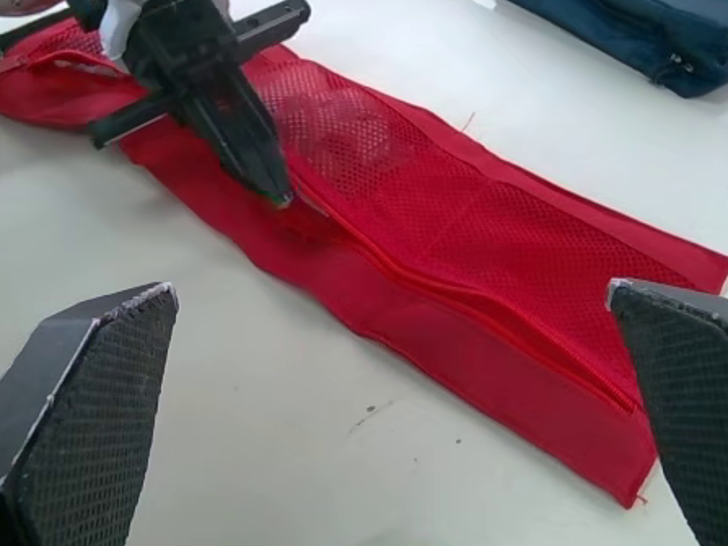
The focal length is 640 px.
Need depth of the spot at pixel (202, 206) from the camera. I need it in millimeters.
approximately 336mm

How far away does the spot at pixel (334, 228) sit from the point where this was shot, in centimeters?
approximately 33.3cm

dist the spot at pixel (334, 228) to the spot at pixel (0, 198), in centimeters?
approximately 17.5cm

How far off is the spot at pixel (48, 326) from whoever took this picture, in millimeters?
approximately 74mm

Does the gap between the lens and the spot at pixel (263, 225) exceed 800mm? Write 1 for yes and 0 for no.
0

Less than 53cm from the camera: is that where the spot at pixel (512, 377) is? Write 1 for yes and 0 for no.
1

